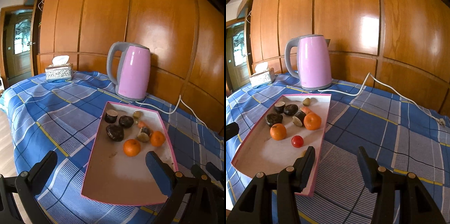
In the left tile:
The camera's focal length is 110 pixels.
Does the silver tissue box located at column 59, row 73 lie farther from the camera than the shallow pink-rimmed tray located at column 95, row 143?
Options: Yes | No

Yes

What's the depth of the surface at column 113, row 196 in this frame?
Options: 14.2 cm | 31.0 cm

14.2 cm

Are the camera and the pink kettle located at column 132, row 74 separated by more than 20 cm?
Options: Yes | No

Yes

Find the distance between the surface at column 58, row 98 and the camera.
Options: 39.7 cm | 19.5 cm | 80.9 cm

39.7 cm

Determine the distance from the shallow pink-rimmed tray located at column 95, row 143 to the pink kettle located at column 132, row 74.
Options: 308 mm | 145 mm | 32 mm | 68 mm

308 mm

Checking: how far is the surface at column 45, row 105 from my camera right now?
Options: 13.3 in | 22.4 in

13.3 in

